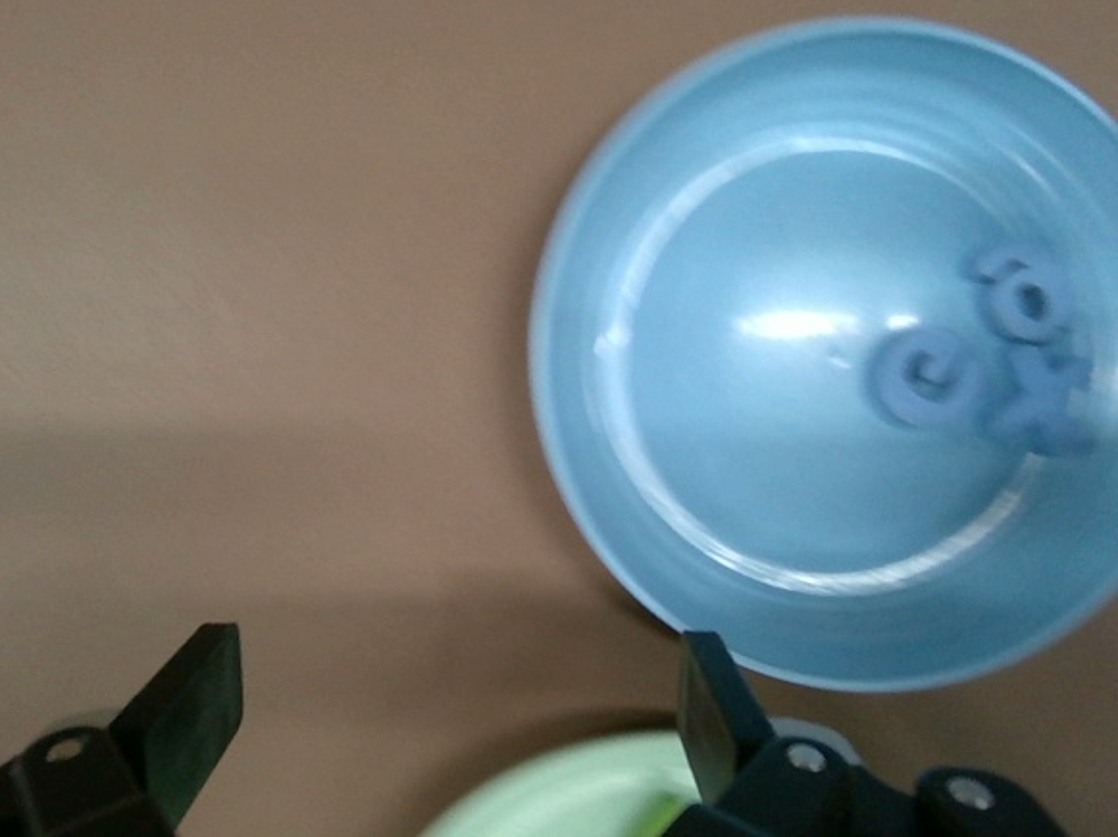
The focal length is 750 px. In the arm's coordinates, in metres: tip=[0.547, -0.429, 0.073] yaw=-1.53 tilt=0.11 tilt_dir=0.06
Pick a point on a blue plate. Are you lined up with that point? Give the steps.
Blue plate: at (753, 220)
Where the gripper would land: (477, 583)
Error right in the picture ≈ 0.089 m
Error up in the picture ≈ 0.114 m
Picture right, in the arm's axes = (cos(yaw), sin(yaw)) = (cos(-1.53), sin(-1.53)) = (0.041, -0.999)
Picture up, in the arm's axes = (-sin(yaw), cos(yaw)) = (0.999, 0.041)
Move = error right · picture right + error up · picture up = 0.089 · (0.041, -0.999) + 0.114 · (0.999, 0.041) = (0.118, -0.084) m
Goal = tip + move = (0.547, -0.429) + (0.118, -0.084) = (0.665, -0.513) m
Distance to move = √(0.118² + (-0.084)²) = 0.145 m
Lined up (within 0.02 m)? 0.145 ≥ 0.02, so no
